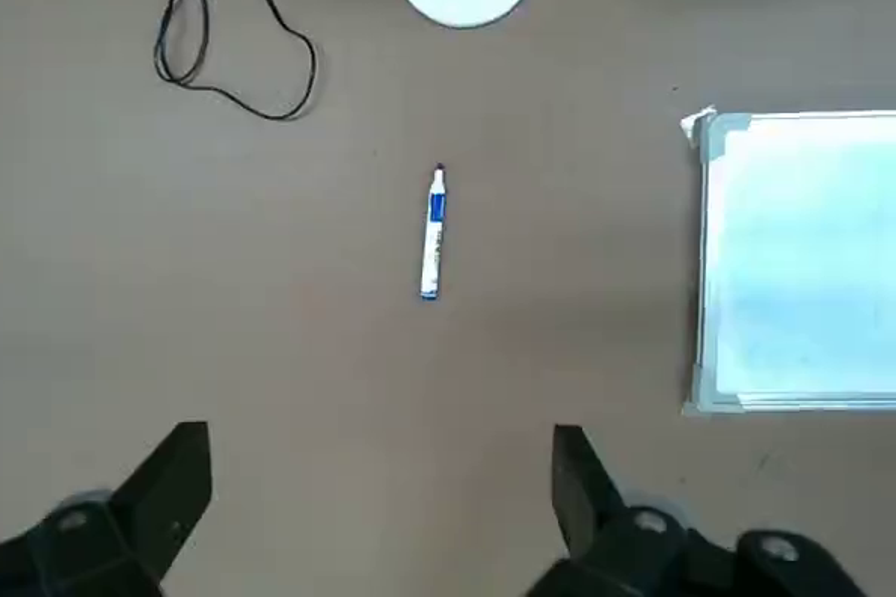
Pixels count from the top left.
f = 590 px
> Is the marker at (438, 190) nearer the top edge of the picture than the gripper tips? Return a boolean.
True.
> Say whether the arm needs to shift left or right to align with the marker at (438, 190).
That's right.
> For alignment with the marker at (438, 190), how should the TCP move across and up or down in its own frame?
Shift 2.3 centimetres to the right and 4.8 centimetres up.
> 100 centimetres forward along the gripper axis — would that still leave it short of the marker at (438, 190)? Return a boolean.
False
